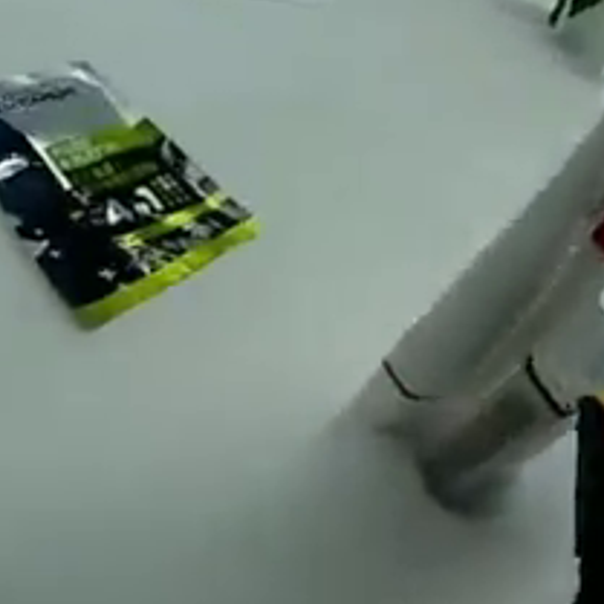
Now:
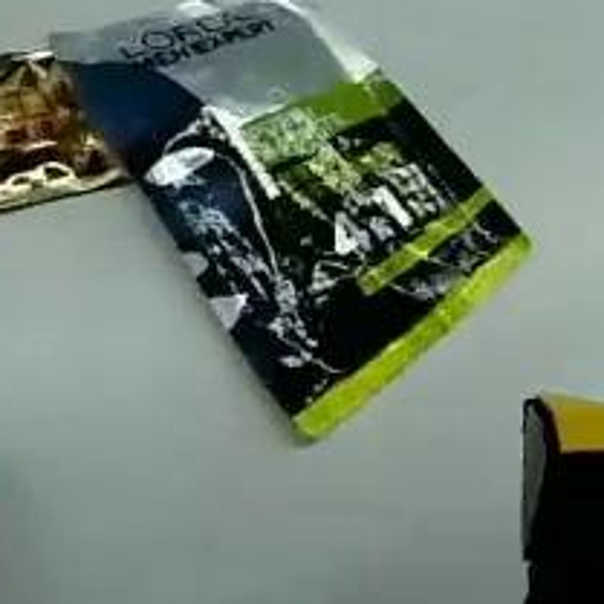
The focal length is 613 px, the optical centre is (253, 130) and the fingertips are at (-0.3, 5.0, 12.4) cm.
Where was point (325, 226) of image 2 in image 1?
[101, 206]
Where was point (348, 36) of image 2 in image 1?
[127, 99]
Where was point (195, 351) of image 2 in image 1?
[14, 278]
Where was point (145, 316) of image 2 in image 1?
out of view
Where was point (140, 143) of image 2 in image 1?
out of view
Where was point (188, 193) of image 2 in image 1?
[13, 184]
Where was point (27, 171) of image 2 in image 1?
out of view
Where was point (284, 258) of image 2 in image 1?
[73, 223]
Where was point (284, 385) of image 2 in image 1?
[72, 294]
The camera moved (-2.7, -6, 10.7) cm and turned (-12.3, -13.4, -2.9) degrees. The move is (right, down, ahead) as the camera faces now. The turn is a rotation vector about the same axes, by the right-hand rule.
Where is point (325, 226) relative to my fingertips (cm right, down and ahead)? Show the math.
Match in image 1: (101, 206)
Lens distortion: small
Corrected for the turn = (101, 206) rotated by (12.3, 13.4, 2.9) degrees = (248, 69)
Disparity in y = 69 - 226 = -157 px
Pixels from centre = 69 - 130 = -61 px
Depth = (focal length × move down - pixels from centre × move ahead) / disparity = (613 × (-6) - (-61) × 10.7) / (-157) = (-3678 - (-652.7)) / (-157) = -3025.3 / (-157) = 19.3 cm
Right of the camera = (x - centre x) × depth / focal length = (325 - 253) × 19.3 / 613 = 2.3 cm
Down from the camera = (y - centre y) × depth / focal length = (226 - 130) × 19.3 / 613 = 3.0 cm
Offset = (right, down, depth) - fingertips = (2.3, 3.0, 19.3) - (-0.3, 5.0, 12.4) = (2.6, -2.0, 6.9) cm
Between the fingers? no
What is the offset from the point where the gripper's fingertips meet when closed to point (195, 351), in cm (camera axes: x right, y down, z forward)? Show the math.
Match in image 1: (14, 278)
Lens distortion: large, but it has little effect on this depth
Corrected for the turn = (14, 278) rotated by (12.3, 13.4, 2.9) degrees = (169, 131)
Disparity in y = 131 - 351 = -220 px
Pixels from centre = 131 - 130 = 1 px
Depth = (focal length × move down - pixels from centre × move ahead) / disparity = (613 × (-6) - 1 × 10.7) / (-220) = (-3678 - 10.7) / (-220) = -3688.7 / (-220) = 16.8 cm
Right of the camera ≈ -1.7 cm
Down from the camera ≈ 6.4 cm
Offset = (right, down, depth) - fingertips = (-1.7, 6.4, 16.8) - (-0.3, 5.0, 12.4) = (-1.4, 1.4, 4.4) cm
Between the fingers? no
